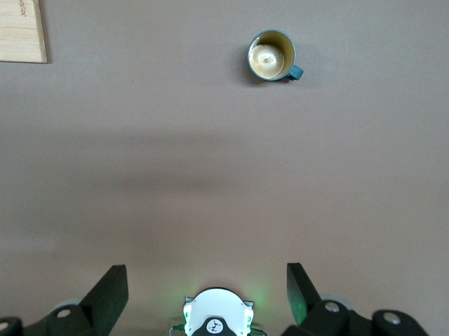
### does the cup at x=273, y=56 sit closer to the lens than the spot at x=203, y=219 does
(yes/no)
Yes

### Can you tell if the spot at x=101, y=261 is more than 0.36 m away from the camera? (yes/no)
Yes

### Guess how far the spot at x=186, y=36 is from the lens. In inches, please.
21.4 in

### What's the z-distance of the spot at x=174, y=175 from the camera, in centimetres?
62.7 cm

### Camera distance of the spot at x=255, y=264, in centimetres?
68.1 cm

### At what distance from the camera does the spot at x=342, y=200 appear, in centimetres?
62.0 cm

